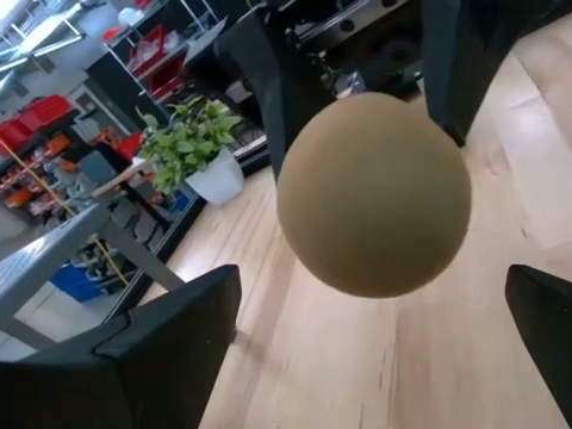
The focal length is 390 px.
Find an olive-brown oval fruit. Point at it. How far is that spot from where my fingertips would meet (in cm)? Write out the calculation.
Where the fingertips would meet: at (377, 286), depth ≈ 11.0 cm
Olive-brown oval fruit: at (374, 184), depth ≈ 8.1 cm
Ahead = object depth − fingertip depth = 8.1 − 11.0 = -2.9 cm
Right of the fingertips ≈ -0.3 cm
Down from the fingertips ≈ -2.6 cm
Total distance = √(ahead² + right² + down²) = √((-2.9)² + (-0.3)² + (-2.6)²) = 3.9 cm
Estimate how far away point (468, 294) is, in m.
0.236
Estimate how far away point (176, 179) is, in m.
0.574
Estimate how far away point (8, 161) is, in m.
2.634
